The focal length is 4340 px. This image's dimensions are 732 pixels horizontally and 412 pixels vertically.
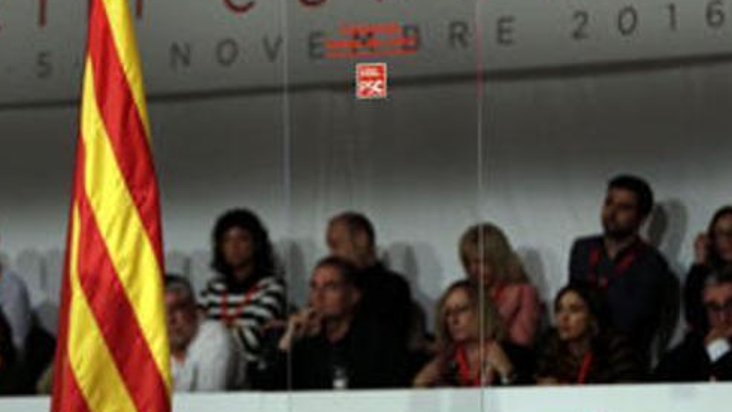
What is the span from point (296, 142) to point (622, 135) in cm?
356

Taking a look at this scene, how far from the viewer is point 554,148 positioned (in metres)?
13.0

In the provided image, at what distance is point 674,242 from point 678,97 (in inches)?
17.6

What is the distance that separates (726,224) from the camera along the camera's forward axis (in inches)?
489

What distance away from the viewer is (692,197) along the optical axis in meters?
12.7

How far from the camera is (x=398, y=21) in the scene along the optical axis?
9318 mm

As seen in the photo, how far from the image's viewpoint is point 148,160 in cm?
956

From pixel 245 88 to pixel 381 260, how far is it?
3.90m

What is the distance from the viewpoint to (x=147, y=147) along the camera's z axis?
9540 millimetres

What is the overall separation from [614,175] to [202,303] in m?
1.37

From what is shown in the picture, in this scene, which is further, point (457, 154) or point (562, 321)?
point (562, 321)

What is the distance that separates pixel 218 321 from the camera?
42.7 feet

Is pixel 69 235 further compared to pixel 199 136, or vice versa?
pixel 199 136

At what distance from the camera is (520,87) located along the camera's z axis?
513 inches

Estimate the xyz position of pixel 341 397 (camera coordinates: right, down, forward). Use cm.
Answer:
(-6, 45, 1016)

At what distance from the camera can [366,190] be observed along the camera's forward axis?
9.58 metres

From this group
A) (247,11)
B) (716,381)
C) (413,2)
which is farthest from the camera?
(247,11)

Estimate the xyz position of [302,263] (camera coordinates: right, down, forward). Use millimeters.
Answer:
(-145, 131, 9889)

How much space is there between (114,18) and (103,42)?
60 millimetres

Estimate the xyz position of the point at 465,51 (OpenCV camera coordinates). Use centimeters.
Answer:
(22, -34, 962)

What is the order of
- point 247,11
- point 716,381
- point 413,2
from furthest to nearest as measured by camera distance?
point 247,11
point 716,381
point 413,2

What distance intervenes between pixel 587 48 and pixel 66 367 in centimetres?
374

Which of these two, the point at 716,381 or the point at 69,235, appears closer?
the point at 69,235
